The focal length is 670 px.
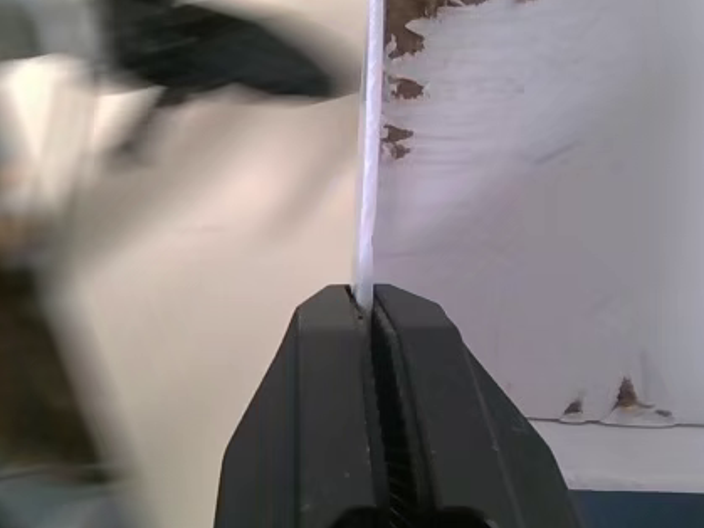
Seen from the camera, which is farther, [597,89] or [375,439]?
[597,89]

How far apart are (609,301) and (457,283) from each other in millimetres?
29

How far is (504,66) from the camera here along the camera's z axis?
12.9 centimetres

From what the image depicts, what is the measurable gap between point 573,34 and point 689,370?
0.222 feet

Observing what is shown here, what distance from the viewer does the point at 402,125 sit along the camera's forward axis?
0.407 feet

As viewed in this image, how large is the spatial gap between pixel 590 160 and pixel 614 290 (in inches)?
0.98

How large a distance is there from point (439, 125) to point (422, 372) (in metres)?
0.066

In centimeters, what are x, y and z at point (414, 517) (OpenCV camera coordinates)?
(0.6, 2.3, 6.2)

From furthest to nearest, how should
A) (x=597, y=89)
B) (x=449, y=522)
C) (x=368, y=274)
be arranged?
(x=597, y=89), (x=368, y=274), (x=449, y=522)

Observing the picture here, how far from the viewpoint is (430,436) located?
0.214 ft

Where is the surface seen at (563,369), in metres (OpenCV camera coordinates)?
(0.039, 0.019, 0.125)

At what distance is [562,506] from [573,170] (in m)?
0.081

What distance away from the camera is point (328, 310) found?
8.3 cm

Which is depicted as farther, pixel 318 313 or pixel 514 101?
pixel 514 101

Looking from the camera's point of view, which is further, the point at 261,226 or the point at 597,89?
the point at 261,226

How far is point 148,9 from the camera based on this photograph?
245 mm

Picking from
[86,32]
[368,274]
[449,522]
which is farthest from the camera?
[86,32]

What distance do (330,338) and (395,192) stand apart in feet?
0.167

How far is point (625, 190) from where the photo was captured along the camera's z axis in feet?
0.426

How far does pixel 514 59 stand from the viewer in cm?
13.0

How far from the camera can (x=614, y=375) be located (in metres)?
0.126

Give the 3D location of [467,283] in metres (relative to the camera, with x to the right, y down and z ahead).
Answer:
(0.021, 0.004, 0.123)

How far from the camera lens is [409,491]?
0.208 ft
